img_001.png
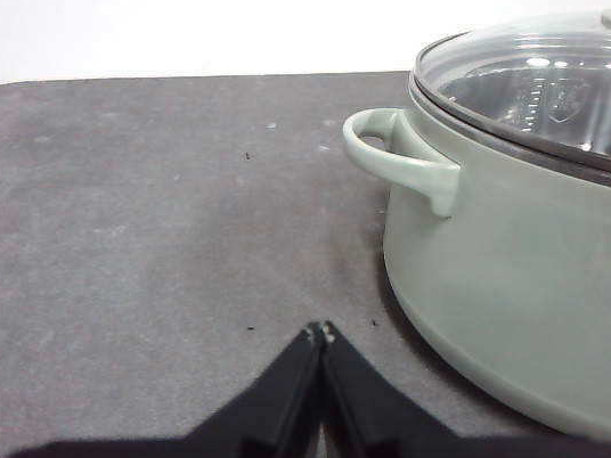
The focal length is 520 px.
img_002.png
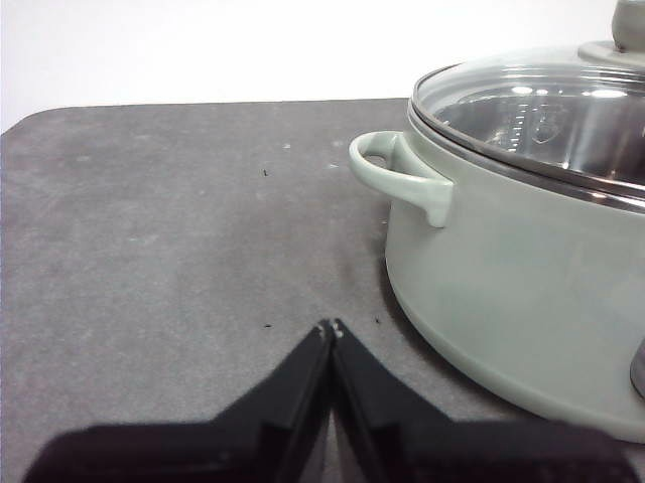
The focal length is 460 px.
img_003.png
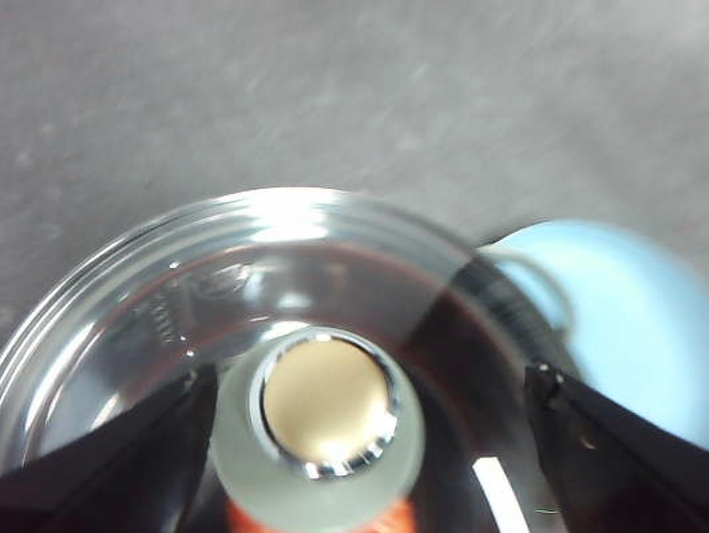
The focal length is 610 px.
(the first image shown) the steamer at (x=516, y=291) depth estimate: 20.6 centimetres.
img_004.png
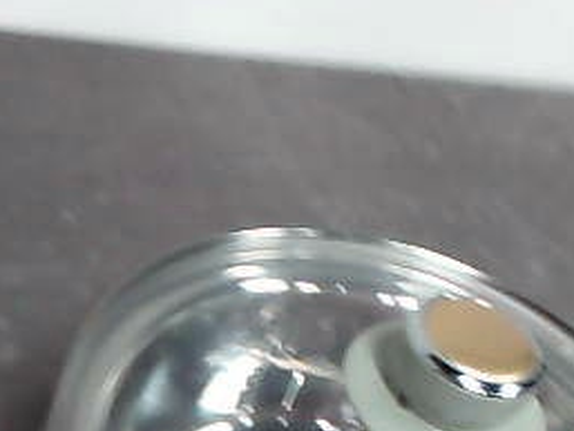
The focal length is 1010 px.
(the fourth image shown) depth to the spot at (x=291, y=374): 40.1 centimetres.
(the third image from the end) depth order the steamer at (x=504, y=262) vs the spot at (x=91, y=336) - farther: The spot at (x=91, y=336).
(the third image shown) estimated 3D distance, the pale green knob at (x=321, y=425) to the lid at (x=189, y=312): 11.3 centimetres.
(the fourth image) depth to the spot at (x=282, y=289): 39.5 centimetres.
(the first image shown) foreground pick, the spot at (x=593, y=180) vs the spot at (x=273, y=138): The spot at (x=593, y=180).
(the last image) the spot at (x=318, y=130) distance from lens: 78.5 centimetres.
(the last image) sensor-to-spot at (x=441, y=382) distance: 29.6 centimetres.
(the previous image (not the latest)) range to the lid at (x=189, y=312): 27.2 centimetres.
